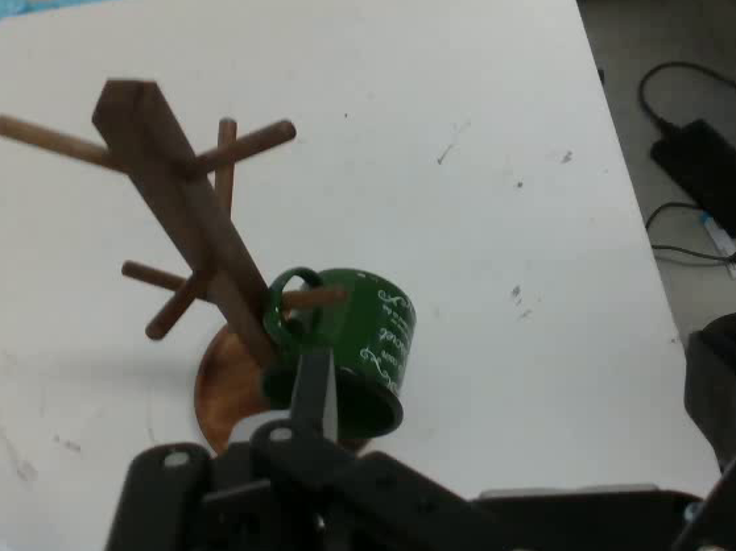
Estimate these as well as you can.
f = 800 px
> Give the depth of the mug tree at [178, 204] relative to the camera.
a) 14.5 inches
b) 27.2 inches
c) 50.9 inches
a)
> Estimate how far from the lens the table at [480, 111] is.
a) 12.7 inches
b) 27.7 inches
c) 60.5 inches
b)
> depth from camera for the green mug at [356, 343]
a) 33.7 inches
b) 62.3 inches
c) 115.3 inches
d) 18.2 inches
d)
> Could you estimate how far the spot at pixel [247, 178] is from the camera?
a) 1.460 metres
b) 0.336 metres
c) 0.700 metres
c)
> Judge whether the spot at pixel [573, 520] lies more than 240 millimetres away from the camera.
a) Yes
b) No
b)
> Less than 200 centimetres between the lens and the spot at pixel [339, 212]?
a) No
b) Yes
b)
